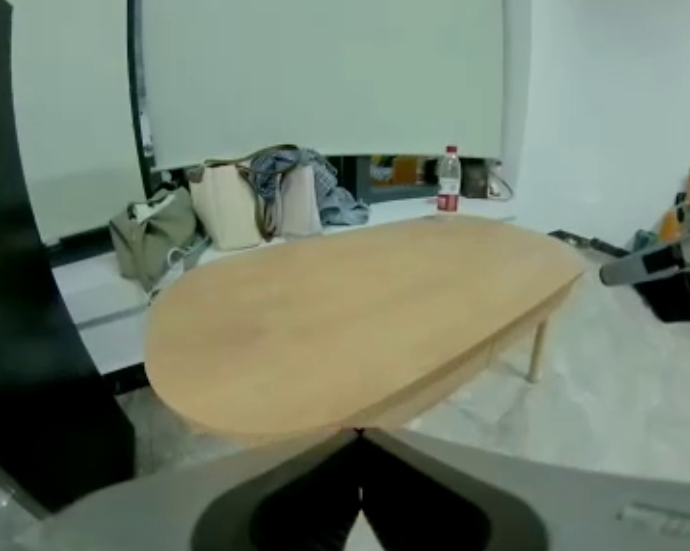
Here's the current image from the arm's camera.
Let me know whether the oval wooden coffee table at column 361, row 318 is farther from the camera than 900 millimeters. No.
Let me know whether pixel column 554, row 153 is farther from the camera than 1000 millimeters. Yes.
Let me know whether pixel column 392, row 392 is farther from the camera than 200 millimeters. Yes.
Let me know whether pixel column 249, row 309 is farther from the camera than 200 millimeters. Yes.
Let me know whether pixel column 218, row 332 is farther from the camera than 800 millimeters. No.
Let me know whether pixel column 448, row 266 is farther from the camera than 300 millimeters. Yes.
